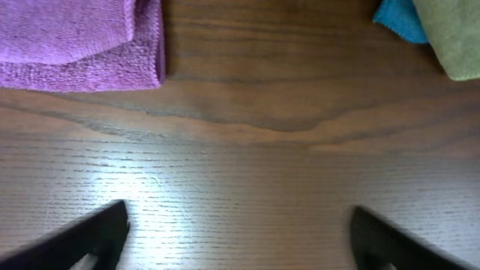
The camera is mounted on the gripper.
How much left-right adjustment before the fingers are lined up with the purple cloth near <125, 67>?
a. left 0.068 m b. right 0.068 m
a
